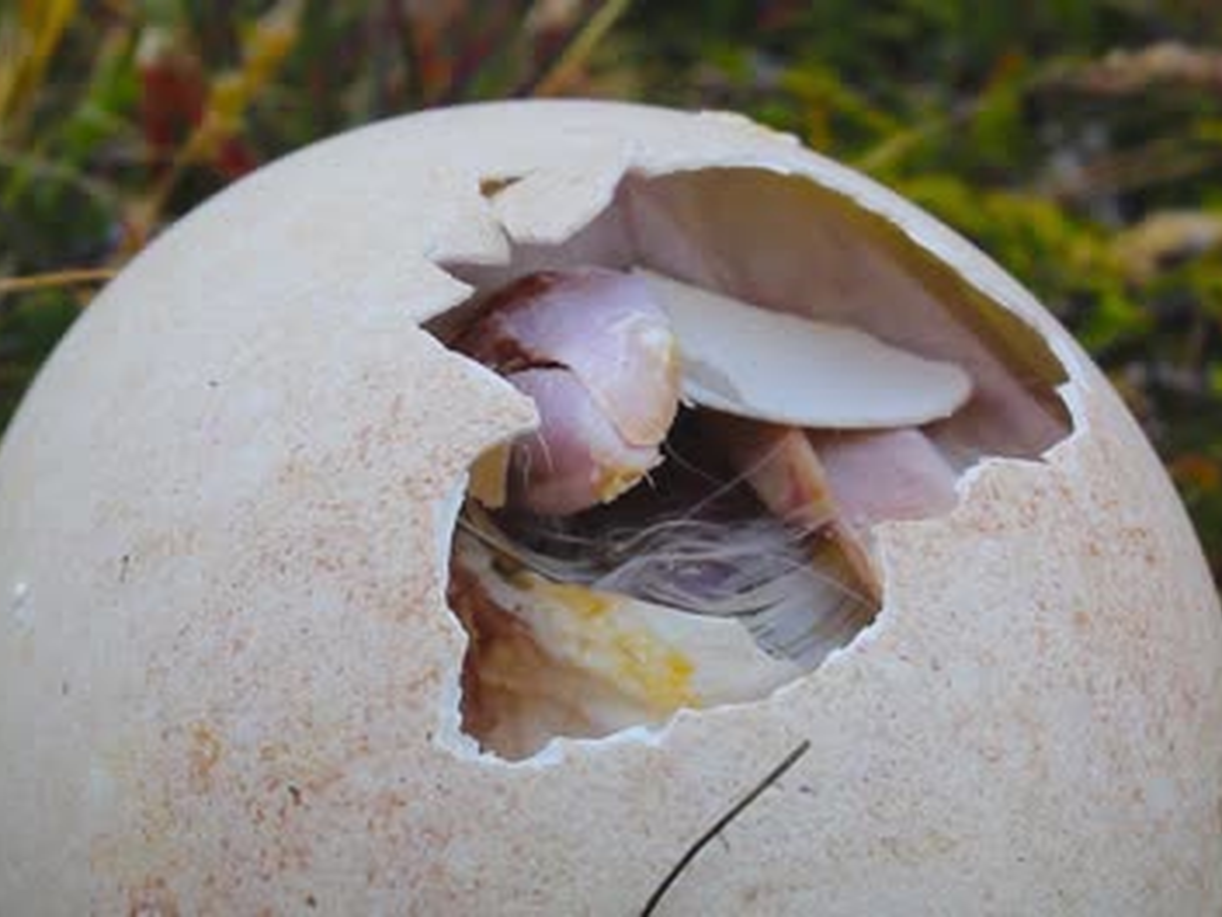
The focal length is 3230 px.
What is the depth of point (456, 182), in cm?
24.1
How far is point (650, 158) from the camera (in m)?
0.244
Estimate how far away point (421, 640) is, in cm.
21.6
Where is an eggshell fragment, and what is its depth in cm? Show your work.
Pixel: (800, 366)
Edge pixels: (643, 279), (956, 408)
Size in pixels = sqrt((956 - 643)**2 + (408 - 279)**2) = 339 px
Physical size ~ 2.6 cm
Distance = focal length * physical size / size in pixels = 3230 * 2.6 / 339 = 24.8 cm
